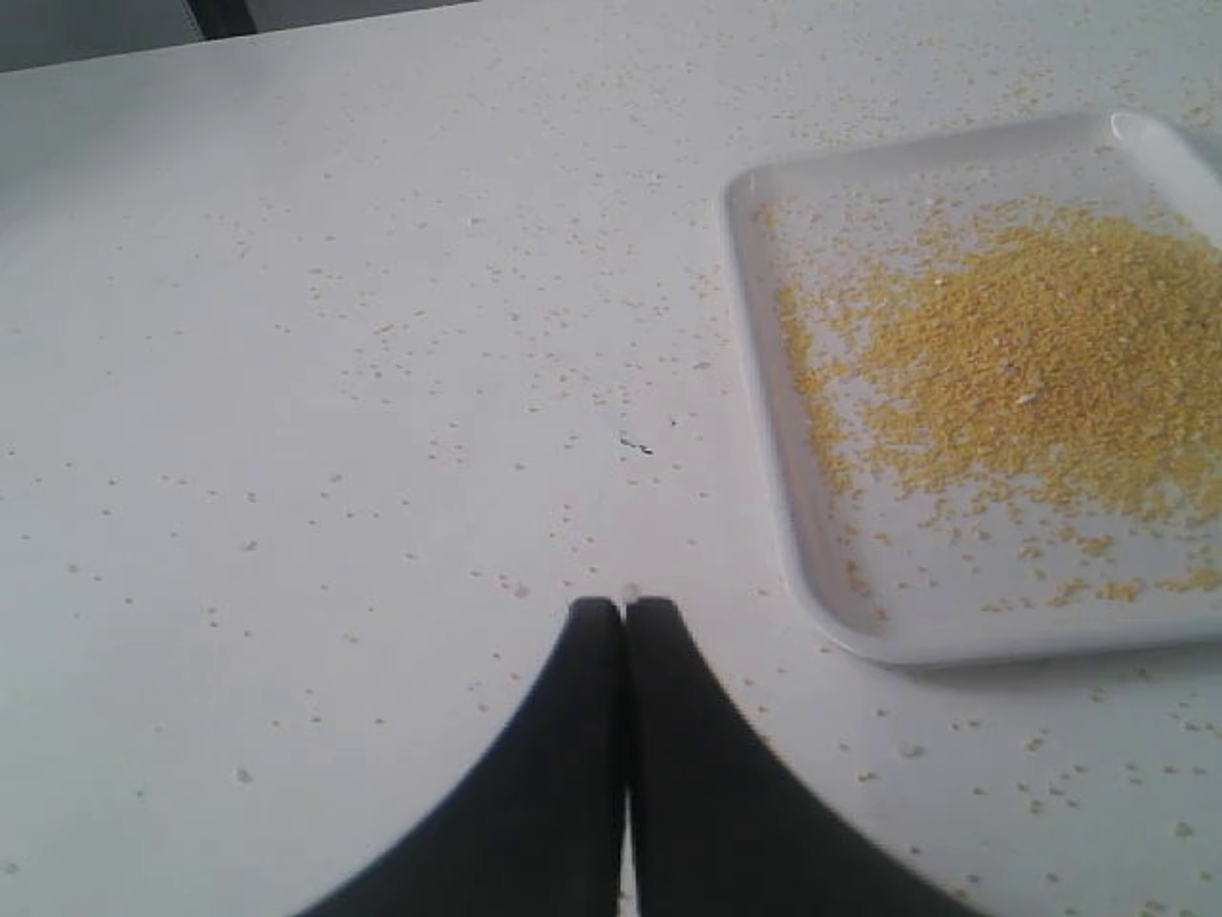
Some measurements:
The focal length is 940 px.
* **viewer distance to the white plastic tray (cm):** 27
